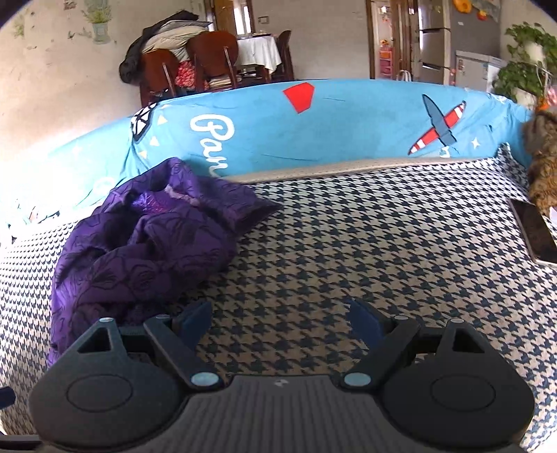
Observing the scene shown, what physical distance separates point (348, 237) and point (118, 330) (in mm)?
314

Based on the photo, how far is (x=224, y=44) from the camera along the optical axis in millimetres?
1269

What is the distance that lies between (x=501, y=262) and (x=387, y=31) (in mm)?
5005

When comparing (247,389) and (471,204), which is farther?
(471,204)

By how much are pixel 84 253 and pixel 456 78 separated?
7.962ft

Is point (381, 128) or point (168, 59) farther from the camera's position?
point (168, 59)

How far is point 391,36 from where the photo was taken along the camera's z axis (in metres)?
3.24

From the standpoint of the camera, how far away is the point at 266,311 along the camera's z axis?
282 millimetres

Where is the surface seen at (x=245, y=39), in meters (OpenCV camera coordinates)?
(-0.257, -1.492, 1.477)

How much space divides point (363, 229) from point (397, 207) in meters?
0.08

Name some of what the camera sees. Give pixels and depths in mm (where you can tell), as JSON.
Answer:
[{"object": "blue cushion", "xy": [313, 129], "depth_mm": 462}, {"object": "phone", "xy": [536, 233]}, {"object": "fridge", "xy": [442, 42]}, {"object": "brown patterned cloth", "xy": [543, 164]}]

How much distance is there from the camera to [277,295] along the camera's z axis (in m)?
0.30

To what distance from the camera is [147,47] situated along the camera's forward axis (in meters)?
1.17

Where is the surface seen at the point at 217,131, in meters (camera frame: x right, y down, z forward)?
(-0.123, -0.213, 0.458)

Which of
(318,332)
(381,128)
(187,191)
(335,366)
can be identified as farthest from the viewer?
(381,128)

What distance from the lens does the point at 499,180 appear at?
1.331 feet

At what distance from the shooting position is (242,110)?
445 millimetres

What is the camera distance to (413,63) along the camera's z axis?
2.12 meters
